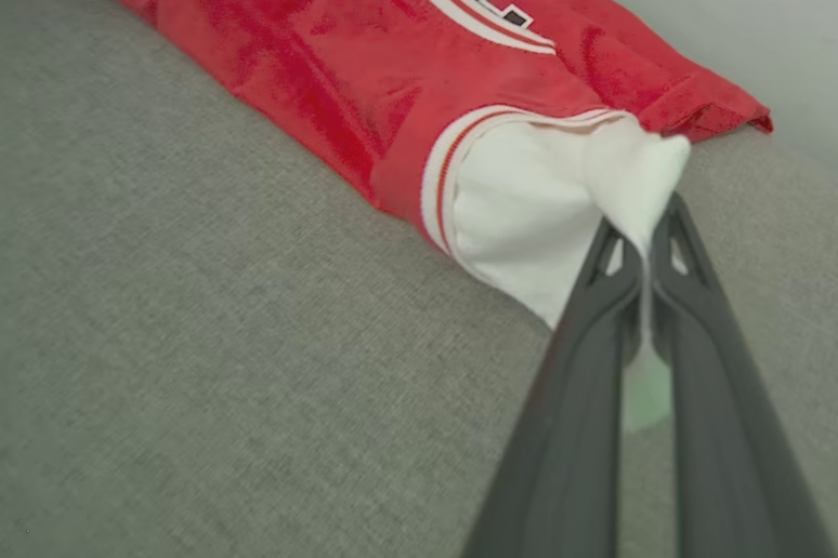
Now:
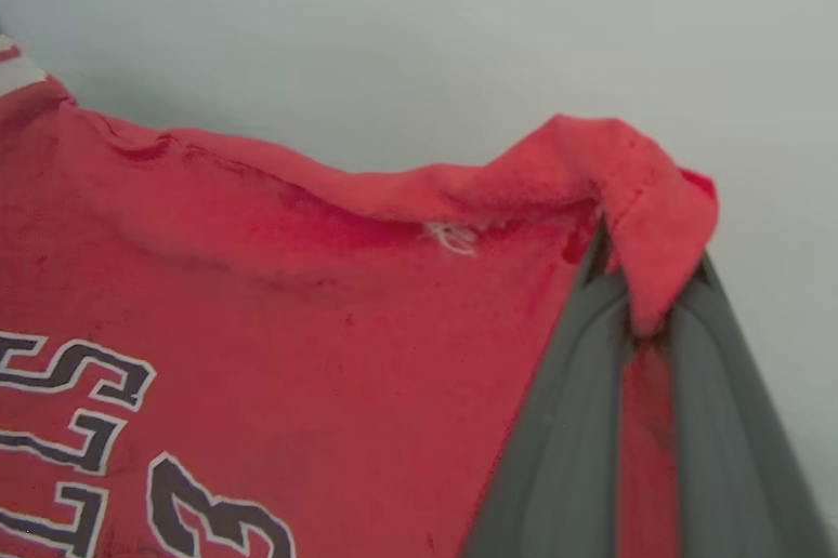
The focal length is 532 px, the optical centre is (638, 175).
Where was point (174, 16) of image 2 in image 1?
out of view
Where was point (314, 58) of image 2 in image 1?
out of view
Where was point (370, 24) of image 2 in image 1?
out of view
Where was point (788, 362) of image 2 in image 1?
out of view
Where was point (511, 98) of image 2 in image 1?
out of view
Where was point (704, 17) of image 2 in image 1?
out of view
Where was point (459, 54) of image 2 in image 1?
out of view
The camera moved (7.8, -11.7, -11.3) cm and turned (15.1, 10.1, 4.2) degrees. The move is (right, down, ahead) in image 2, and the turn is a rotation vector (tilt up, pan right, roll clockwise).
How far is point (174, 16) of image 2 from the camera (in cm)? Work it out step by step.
In image 1: out of view, so can't triangulate
Estimated depth: about 58.2 cm
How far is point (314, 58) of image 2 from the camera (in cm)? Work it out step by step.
In image 1: out of view, so can't triangulate
Estimated depth: about 54.1 cm
